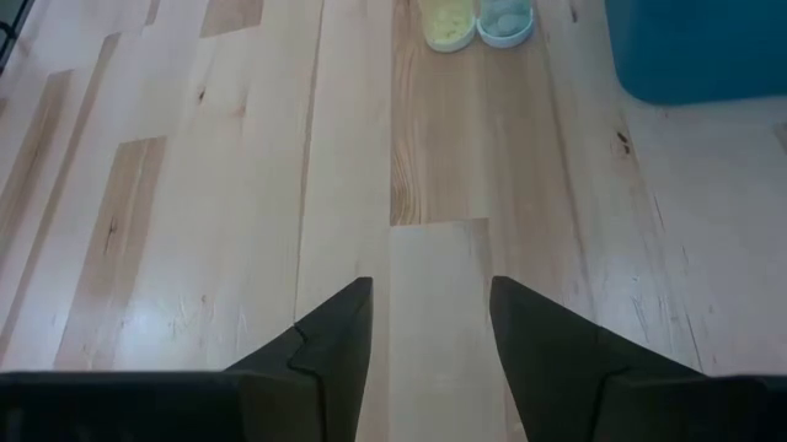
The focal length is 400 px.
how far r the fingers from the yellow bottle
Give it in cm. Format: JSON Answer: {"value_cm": 16.6}
